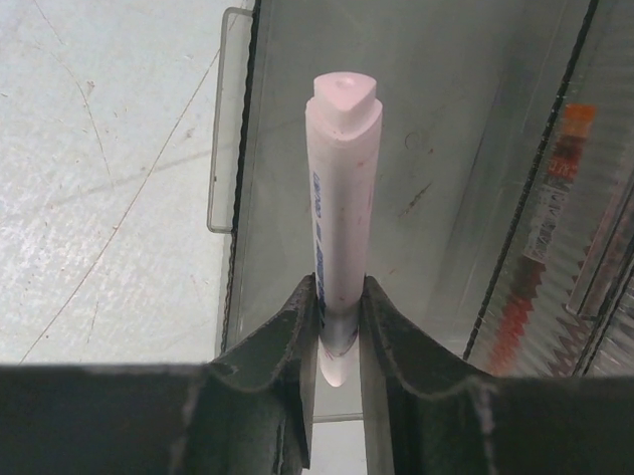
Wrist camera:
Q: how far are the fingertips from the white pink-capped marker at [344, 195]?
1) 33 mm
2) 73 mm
2
